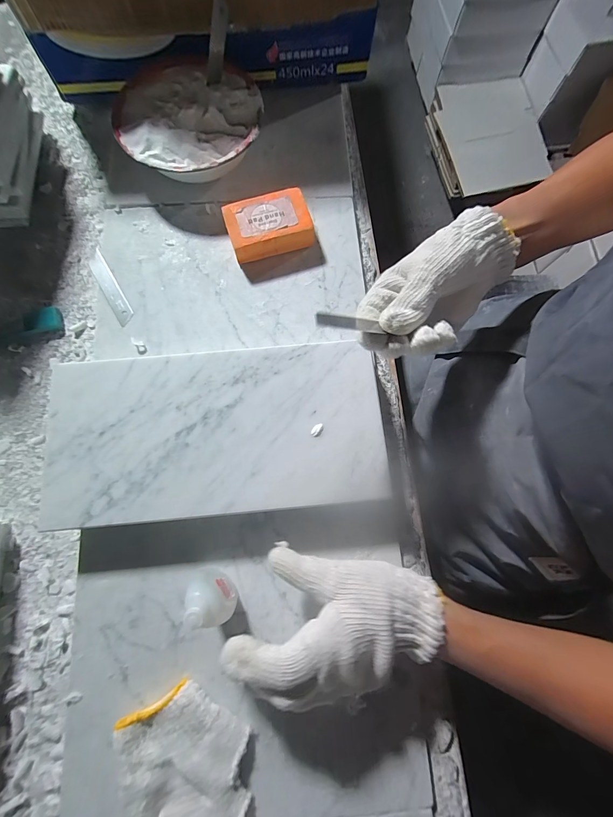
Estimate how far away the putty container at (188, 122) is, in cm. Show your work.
Opposite edges: (112, 116), (262, 116)
Real span ≈ 17.9 cm
Apparent span = 262 - 112 = 150 px
Focal length ≈ 320 px
Distance = focal length · real span / apparent span = 320 · 17.9 / 150 = 38.2 cm
